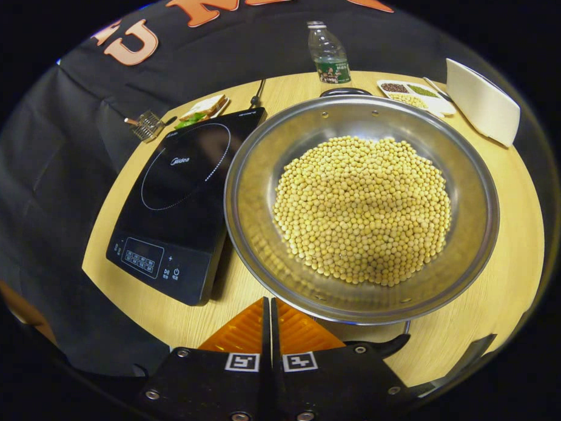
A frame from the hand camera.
Tell me how far into the scene the surface at (358, 182) sits, measured from the camera. In centimeters, please. Answer: roughly 20.8 centimetres
Can you estimate how far the black induction cooktop at pixel (180, 195) is from the surface at (235, 88) in centimeters? Answer: roughly 53.6 centimetres
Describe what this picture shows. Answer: A gripper with orange fingers faces a wooden table holding a large metal pan of yellow beans, a black induction cooktop, a plastic bottle and a few other items, with a black cloth behind.
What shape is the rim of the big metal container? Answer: Round
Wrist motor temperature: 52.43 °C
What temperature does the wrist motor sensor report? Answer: 52.43 °C
Along the viewing direction, how far away is the black induction cooktop at pixel (180, 195) in centimeters? Answer: roughly 23.3 centimetres
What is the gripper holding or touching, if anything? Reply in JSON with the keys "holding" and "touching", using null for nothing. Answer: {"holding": null, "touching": null}
